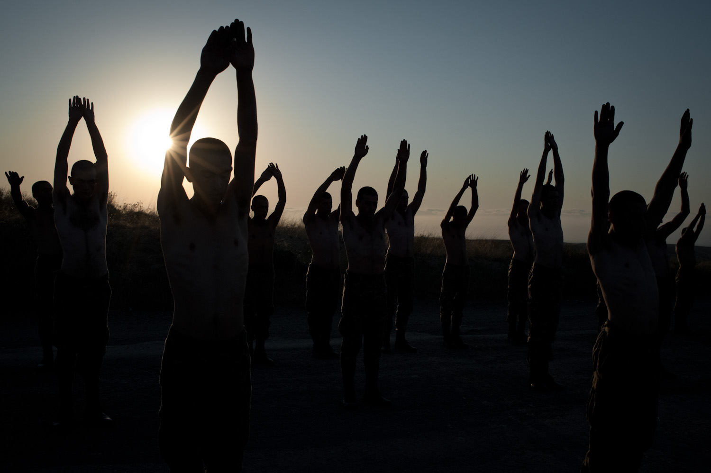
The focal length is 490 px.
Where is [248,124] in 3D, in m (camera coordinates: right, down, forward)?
(-0.60, -0.62, 2.74)

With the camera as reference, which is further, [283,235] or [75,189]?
[283,235]

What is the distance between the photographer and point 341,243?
2011 centimetres

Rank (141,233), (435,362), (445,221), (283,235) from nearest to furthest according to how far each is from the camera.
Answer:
(435,362), (445,221), (141,233), (283,235)

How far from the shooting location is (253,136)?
2.78m

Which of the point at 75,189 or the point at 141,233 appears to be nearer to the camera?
the point at 75,189

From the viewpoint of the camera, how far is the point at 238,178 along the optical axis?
9.33 feet

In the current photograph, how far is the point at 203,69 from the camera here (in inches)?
102

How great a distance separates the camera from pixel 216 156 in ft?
9.03

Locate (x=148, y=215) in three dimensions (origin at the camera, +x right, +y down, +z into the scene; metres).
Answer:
(-7.77, -0.79, 18.45)

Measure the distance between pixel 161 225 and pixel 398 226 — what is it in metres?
6.22

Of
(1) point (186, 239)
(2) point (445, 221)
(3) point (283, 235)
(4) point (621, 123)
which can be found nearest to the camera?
(1) point (186, 239)

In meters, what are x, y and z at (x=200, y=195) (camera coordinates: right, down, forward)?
(-0.87, -0.23, 2.75)

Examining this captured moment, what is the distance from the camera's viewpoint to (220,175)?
2777 millimetres

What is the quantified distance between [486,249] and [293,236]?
8.08 metres

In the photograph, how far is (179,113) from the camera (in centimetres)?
266

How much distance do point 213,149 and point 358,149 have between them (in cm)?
286

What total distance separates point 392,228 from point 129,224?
1013 centimetres

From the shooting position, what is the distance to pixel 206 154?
2.75 meters

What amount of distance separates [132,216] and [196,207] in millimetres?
16522

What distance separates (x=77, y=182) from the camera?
16.3 feet

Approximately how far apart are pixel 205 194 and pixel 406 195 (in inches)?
245

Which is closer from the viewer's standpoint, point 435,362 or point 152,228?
point 435,362
